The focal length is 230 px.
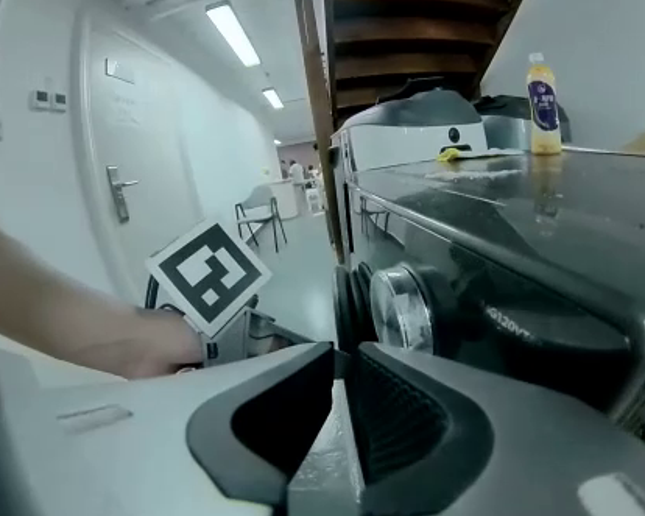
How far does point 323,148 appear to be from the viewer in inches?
65.38

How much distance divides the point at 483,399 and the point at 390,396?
0.04 meters

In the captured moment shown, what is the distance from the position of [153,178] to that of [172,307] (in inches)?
70.86

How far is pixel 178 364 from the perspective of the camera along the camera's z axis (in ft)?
0.48

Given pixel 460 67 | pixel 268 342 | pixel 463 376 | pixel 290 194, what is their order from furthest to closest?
pixel 290 194 > pixel 460 67 > pixel 268 342 > pixel 463 376

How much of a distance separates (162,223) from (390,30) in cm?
193.9

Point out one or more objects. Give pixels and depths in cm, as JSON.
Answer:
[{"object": "dial", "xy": [401, 309], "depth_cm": 10.4}, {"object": "yellow-labelled bottle", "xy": [539, 105], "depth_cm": 28.6}]

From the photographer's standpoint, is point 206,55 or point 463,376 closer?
point 463,376

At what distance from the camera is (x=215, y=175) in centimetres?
239.9

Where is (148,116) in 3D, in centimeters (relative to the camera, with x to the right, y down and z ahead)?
(-131.0, -98.9, 137.0)

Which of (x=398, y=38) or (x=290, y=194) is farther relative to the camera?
(x=290, y=194)

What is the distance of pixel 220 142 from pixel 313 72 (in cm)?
159.5

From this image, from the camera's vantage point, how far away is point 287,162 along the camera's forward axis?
388.2 centimetres

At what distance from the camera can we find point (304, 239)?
9.379 feet

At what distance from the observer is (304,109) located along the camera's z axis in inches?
138.66

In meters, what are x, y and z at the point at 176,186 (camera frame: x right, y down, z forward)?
(-1.192, -0.550, 1.732)

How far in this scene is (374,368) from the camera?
0.297ft

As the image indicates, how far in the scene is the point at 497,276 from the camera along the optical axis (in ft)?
0.26
